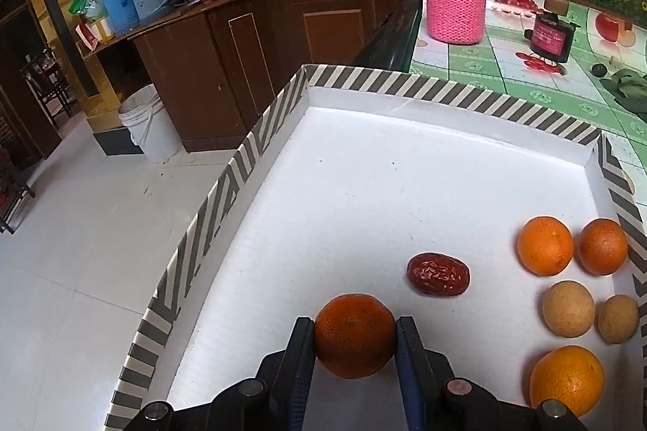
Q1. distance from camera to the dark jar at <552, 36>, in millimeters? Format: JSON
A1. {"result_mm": 287}

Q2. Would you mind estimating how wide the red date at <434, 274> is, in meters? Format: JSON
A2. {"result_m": 0.018}

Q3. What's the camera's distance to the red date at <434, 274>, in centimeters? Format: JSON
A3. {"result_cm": 13.6}

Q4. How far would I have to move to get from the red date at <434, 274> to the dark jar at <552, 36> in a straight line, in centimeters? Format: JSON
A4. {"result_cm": 38.4}

